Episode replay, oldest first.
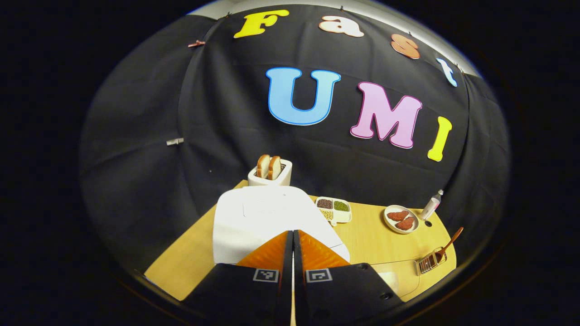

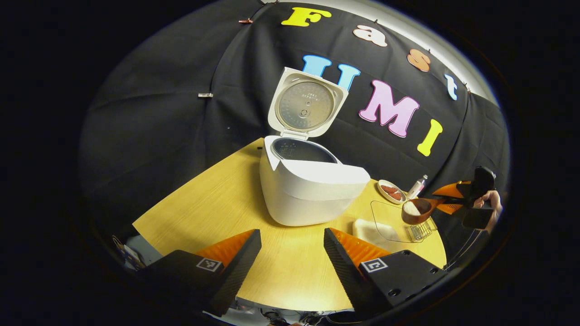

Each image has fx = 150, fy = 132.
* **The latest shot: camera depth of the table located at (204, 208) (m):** 0.310
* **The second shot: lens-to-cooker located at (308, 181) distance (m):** 0.239
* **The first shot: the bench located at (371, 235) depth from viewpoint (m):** 0.432
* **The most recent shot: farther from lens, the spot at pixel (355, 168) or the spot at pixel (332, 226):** spot at pixel (332, 226)
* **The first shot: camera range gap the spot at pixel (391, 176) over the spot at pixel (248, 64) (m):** 0.085
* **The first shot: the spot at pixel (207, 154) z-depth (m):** 0.741
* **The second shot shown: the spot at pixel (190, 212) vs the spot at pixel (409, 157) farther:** spot at pixel (409, 157)
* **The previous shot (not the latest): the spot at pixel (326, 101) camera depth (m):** 0.563
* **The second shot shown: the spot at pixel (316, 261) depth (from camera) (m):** 0.261
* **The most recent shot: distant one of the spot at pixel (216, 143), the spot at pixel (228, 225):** spot at pixel (216, 143)
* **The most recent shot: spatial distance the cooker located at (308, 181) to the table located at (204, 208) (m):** 0.277
